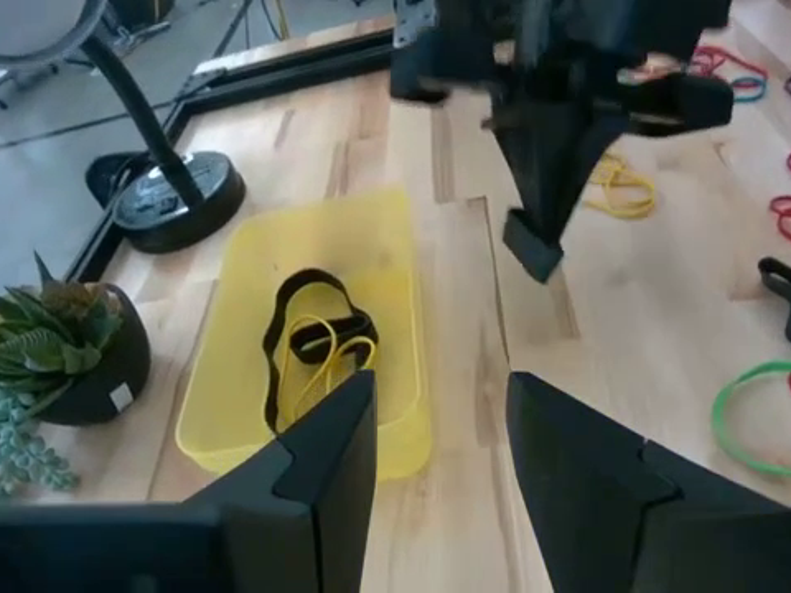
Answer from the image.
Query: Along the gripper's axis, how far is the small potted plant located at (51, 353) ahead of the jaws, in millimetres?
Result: 175 millimetres along the approach axis.
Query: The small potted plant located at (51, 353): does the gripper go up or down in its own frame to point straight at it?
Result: To aim directly at the small potted plant located at (51, 353), the end effector must shift, in its own frame, down.
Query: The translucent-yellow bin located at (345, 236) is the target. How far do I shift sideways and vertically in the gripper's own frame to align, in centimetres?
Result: The gripper should go 4.8 centimetres to the left and 3.3 centimetres down.
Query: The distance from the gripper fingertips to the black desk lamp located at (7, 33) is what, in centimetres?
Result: Approximately 39.4 centimetres.
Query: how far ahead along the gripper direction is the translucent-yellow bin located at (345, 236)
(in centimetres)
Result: 28.7 centimetres or so.
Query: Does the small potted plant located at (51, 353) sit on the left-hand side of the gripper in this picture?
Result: yes
